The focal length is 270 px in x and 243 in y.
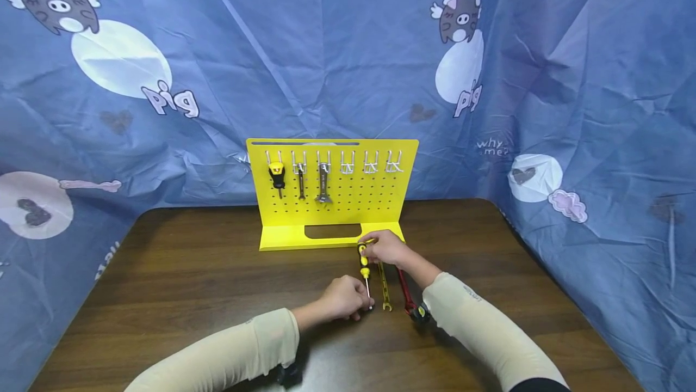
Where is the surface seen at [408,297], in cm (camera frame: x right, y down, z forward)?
(12.3, 23.7, 58.2)

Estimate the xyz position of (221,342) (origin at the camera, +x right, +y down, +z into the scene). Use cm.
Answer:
(-17.8, 22.2, 37.6)

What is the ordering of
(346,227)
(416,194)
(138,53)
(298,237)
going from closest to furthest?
(138,53), (298,237), (346,227), (416,194)

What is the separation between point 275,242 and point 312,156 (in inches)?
9.66

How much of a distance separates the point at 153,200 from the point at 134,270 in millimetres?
182

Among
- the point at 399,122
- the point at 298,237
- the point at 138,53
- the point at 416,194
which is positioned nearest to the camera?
the point at 138,53

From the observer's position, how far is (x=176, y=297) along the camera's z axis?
54.0 cm

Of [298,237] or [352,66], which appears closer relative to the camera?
[352,66]

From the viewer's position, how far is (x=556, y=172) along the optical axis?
1.971 ft

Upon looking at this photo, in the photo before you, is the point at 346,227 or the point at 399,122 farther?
the point at 346,227

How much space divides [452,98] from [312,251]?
1.581 feet

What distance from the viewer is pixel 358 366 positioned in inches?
18.64

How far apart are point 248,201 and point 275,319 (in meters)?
0.36

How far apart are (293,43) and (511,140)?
1.804ft

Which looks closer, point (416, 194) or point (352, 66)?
point (352, 66)

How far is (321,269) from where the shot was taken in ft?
2.06

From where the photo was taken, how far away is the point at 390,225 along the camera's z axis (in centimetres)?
74.6

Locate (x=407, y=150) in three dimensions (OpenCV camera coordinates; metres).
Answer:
(0.124, -0.112, 0.601)

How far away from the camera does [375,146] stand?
587 mm

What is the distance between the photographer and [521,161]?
642 mm

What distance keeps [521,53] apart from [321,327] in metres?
0.71

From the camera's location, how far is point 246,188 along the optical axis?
659 millimetres

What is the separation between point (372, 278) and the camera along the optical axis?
2.012ft
